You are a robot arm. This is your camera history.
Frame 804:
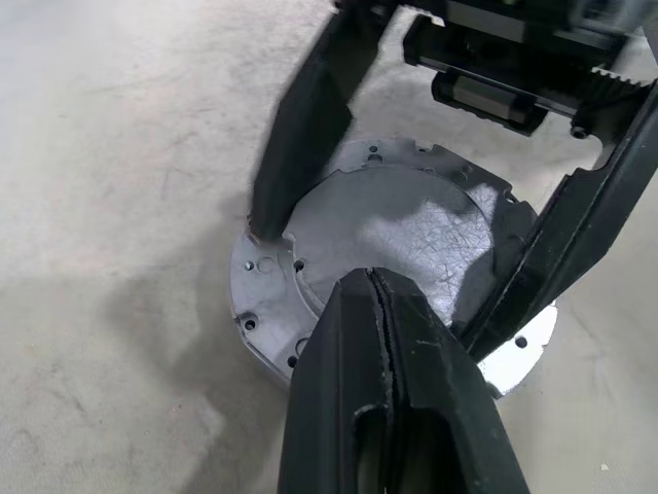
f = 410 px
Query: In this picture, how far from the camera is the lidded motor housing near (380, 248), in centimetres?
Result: 12.6
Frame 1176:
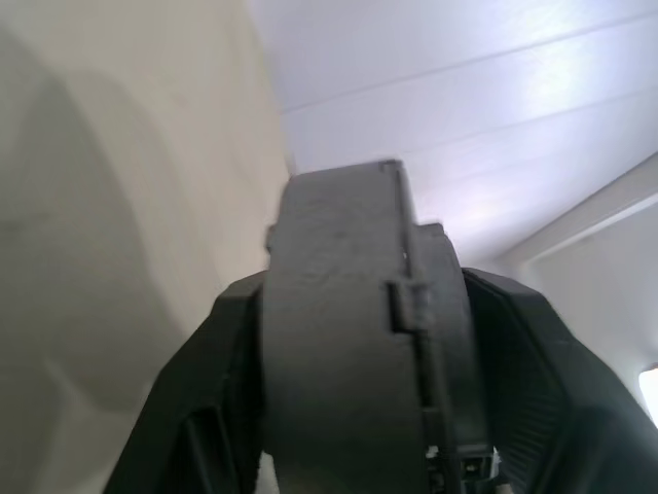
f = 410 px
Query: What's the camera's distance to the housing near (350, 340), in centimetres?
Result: 6.9
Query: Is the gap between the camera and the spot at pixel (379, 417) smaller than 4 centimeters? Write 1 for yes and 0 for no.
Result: 0
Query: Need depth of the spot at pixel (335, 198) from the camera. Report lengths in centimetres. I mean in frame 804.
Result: 13.4
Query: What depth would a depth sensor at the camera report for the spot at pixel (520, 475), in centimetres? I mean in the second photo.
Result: 6.6
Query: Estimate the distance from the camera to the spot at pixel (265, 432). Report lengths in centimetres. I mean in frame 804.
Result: 12.4
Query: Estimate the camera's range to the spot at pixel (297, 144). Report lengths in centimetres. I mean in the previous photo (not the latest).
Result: 12.2
